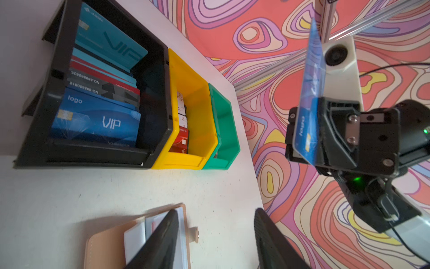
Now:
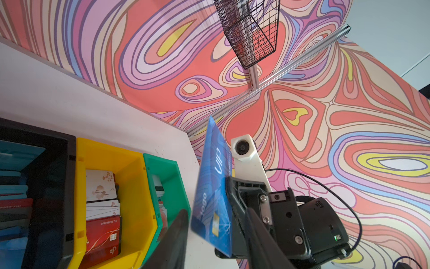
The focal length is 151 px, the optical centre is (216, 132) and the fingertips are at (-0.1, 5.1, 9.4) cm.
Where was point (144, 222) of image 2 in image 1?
[207, 137]
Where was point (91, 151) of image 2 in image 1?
[175, 65]
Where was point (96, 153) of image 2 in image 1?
[177, 69]
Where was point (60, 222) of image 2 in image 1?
[160, 109]
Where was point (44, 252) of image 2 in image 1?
[149, 129]
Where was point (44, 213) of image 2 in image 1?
[147, 102]
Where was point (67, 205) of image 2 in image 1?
[167, 96]
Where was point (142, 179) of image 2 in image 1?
[207, 104]
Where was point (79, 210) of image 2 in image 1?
[173, 102]
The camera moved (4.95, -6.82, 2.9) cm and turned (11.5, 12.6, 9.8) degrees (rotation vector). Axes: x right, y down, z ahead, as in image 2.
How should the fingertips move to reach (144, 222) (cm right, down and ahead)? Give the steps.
In image 1: (207, 137)
Lens distortion: small, but non-square pixels can throw off triangulation
Depth by eye ≈ 26.5 cm
Right of the camera ≈ -12.6 cm
Down from the camera ≈ 14.8 cm
From the fingertips = (right, down, depth) - fingertips = (-12.6, 14.8, 26.5) - (-0.1, 5.1, 9.4) = (-12.5, 9.7, 17.1) cm
Between the fingers? no
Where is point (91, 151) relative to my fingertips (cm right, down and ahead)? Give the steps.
In image 1: (175, 65)
Lens distortion: small, but non-square pixels can throw off triangulation
Depth by eye ≈ 24.1 cm
Right of the camera ≈ -20.0 cm
Down from the camera ≈ 2.8 cm
From the fingertips = (right, down, depth) - fingertips = (-20.0, 2.8, 24.1) - (-0.1, 5.1, 9.4) = (-19.9, -2.3, 14.7) cm
Between the fingers? no
